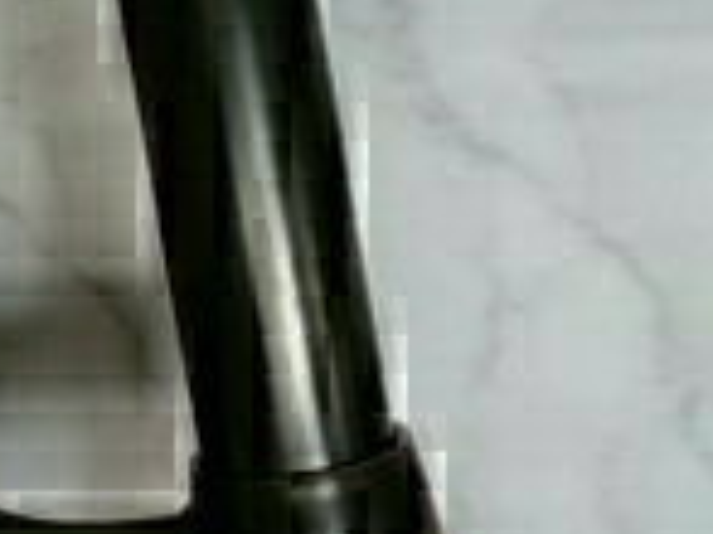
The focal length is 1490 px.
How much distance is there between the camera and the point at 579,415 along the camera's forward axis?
256 mm

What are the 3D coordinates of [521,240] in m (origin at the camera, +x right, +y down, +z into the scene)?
(0.026, -0.005, 0.251)

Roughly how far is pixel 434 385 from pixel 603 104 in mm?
53

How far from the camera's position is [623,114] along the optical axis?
249mm

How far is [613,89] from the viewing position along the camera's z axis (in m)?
0.248

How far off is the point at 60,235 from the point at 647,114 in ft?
0.318

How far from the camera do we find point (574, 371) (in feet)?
0.837

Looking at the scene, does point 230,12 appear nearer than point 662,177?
Yes

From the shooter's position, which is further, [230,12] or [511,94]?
[511,94]

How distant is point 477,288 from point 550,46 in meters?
0.041

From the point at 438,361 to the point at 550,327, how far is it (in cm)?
1.9

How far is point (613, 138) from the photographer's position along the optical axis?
249 millimetres

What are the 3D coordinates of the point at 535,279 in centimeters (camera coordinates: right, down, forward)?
(2.9, 0.2, 25.2)

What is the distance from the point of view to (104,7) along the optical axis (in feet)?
0.777

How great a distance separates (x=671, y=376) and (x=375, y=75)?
69mm

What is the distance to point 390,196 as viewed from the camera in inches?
9.74

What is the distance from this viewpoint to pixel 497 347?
0.253 metres

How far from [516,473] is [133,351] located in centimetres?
6.6

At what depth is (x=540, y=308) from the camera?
25.3cm

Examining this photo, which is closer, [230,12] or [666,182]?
[230,12]

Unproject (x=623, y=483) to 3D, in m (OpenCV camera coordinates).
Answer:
(0.043, 0.035, 0.259)
